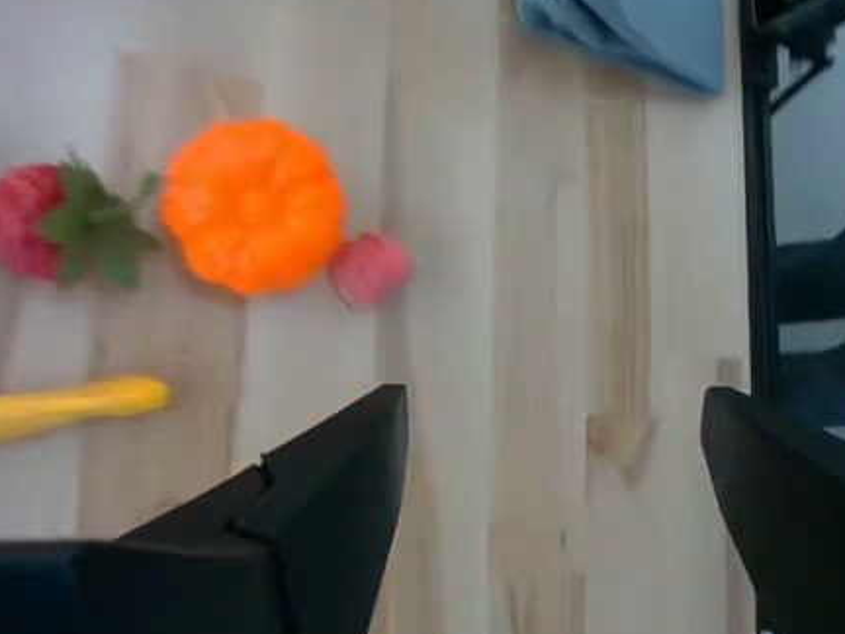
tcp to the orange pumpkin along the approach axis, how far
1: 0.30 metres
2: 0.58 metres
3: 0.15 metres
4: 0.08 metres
4
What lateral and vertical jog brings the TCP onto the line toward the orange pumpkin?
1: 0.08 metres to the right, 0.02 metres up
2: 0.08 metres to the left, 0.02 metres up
2
